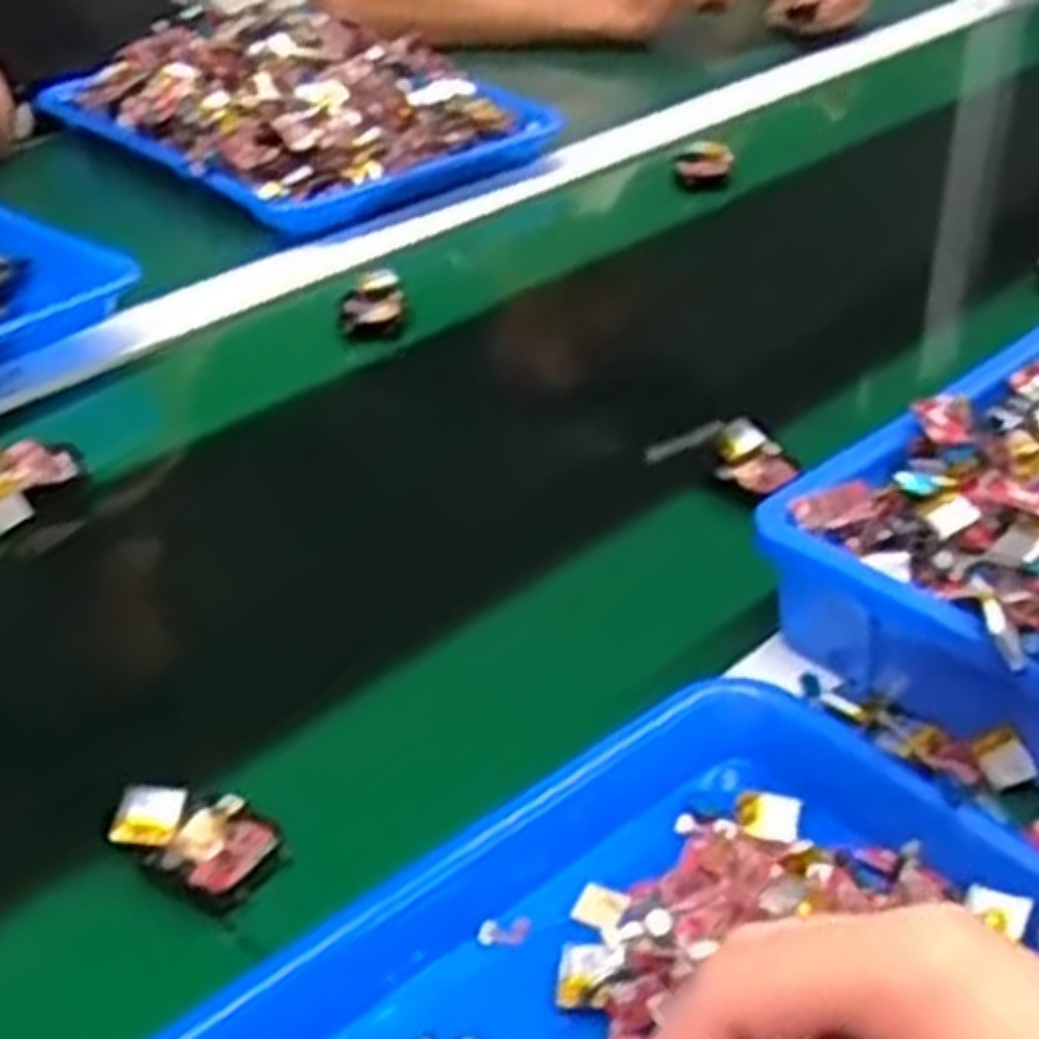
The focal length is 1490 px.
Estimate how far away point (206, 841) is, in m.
0.51
